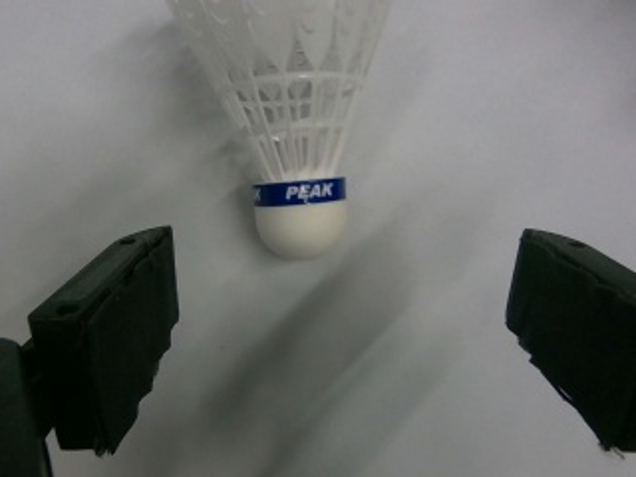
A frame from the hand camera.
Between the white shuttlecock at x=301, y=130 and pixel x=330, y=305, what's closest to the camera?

The white shuttlecock at x=301, y=130 sits closer.

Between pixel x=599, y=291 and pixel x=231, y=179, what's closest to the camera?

Pixel x=599, y=291 sits closer.

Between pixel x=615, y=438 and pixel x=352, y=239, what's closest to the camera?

Pixel x=615, y=438 sits closer.

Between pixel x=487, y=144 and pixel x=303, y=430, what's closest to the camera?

Pixel x=303, y=430 sits closer.

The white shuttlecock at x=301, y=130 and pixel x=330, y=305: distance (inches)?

Best guess: 2.2 in.

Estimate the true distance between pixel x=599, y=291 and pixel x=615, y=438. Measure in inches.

About 0.9 in apart.

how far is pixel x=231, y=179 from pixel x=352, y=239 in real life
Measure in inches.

It's about 1.7 in.

